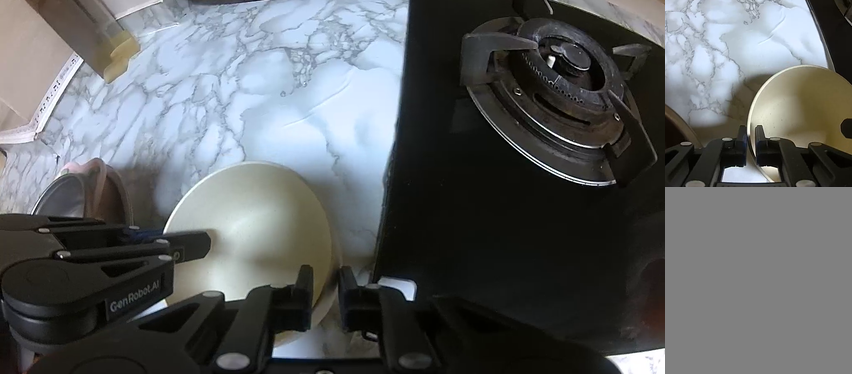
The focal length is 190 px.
What depth does the camera see the cream bowl near (806, 108) at? Answer in cm. Tell me briefly.
Roughly 19.2 cm from the viewpoint.
Next, the distance between the cream bowl near (806, 108) and the marble counter near (692, 23). Answer in cm. Answer in a sentence.
I get 18.7 cm.
Depth to the brown bowl near (669, 126), please. Answer in cm. Tell me briefly.
13.8 cm.
For this image, is the camera closer to the marble counter near (692, 23) or not, when compared with the surface at (839, 114)?
Nope
need distance the brown bowl near (669, 126) to the surface at (738, 68)
Answer in cm. Tell me briefly.
Approximately 11.2 cm.
Could you estimate how far the surface at (738, 68) is from the camera? Answer in cm. Answer in a sentence.
It's about 22.2 cm away.
